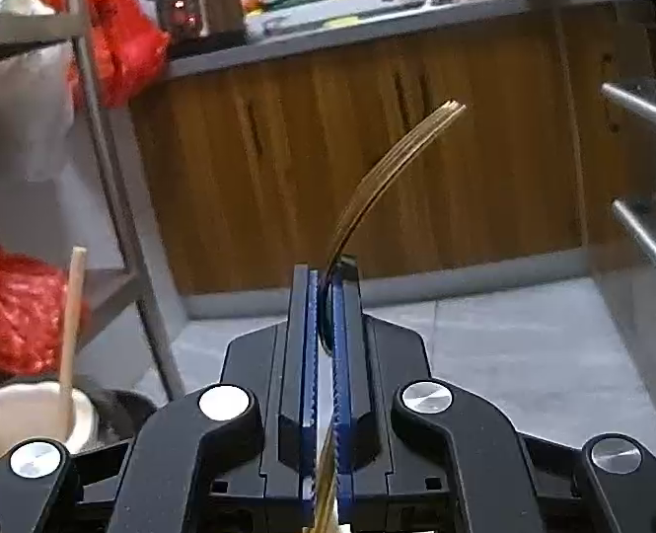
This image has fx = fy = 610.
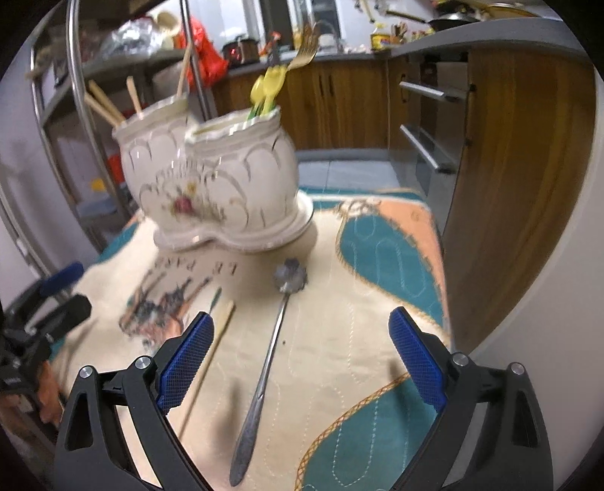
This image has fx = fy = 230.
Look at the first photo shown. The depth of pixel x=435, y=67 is 1.4 m.
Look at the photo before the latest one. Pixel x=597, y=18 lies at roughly 1.0 m from the camera.
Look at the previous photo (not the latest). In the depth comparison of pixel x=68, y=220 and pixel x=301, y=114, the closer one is pixel x=68, y=220.
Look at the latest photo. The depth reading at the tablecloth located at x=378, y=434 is 0.1 m.
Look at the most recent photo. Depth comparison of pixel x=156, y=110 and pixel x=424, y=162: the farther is pixel x=424, y=162.
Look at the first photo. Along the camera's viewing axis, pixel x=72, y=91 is 1.2 m out.
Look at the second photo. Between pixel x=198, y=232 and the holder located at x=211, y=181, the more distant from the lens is pixel x=198, y=232.
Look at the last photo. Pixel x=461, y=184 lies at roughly 0.5 m from the camera.
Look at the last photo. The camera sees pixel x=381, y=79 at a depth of 1.1 m.
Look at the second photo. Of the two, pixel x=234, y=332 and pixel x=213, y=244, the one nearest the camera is pixel x=234, y=332.
